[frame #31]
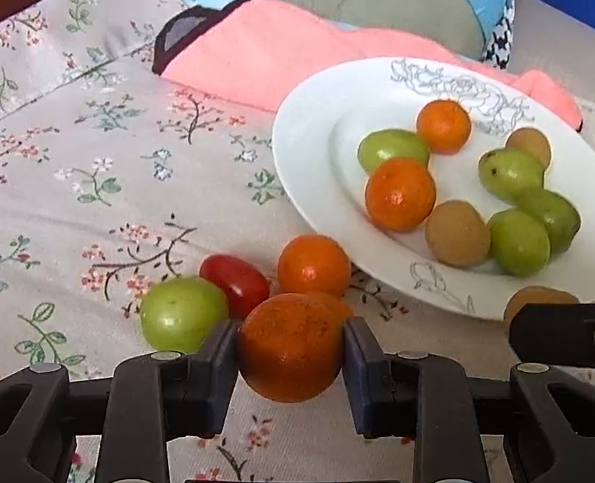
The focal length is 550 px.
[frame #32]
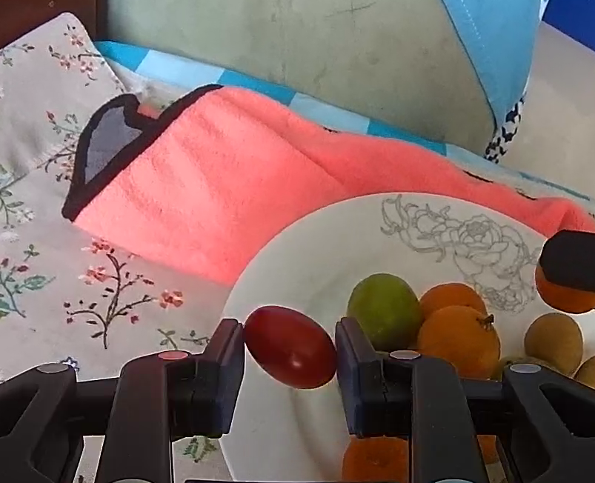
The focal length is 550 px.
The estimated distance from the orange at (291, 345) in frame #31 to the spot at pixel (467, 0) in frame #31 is 38.7cm.
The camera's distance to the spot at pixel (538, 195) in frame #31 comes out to 25.6cm.
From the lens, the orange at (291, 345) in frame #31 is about 14.0cm away.
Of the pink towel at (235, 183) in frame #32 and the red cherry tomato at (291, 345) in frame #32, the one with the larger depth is the pink towel.
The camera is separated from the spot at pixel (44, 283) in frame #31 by 21.7cm.
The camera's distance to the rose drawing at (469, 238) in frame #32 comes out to 27.0cm.
